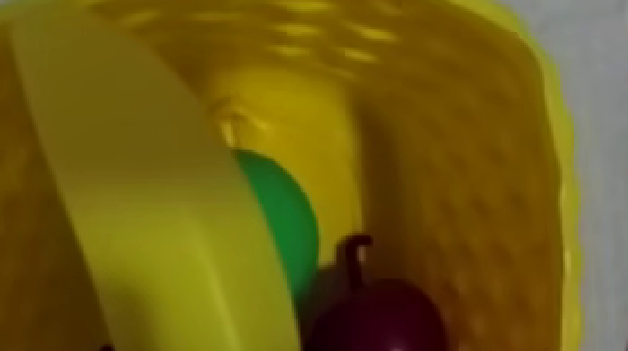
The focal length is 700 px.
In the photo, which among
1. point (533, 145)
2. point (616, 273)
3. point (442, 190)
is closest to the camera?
point (533, 145)

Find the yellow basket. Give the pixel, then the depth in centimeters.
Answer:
(467, 144), 22.2 centimeters

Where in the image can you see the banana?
(135, 215)

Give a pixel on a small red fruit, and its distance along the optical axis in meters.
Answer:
[383, 335], 0.246 meters

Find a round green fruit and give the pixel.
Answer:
(284, 219)

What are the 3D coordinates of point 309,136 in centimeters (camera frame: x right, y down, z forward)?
(-0.2, -1.5, 26.4)

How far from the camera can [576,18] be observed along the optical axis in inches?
11.35

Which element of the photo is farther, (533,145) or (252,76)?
(252,76)

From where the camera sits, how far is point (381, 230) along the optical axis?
0.876 ft

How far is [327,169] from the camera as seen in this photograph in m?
0.267

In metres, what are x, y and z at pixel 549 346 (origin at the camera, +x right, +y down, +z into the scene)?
(0.071, 0.050, 0.193)

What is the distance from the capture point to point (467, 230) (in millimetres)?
232

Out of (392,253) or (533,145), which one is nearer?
(533,145)

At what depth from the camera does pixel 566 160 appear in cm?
18.6

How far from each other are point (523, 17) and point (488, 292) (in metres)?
0.128

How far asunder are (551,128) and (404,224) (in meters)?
0.087

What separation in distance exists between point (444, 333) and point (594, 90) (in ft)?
0.418

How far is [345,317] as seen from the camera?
250 mm

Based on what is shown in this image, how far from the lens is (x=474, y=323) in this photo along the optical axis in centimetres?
23.5

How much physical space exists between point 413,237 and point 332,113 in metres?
0.055

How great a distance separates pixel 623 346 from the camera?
0.959 feet
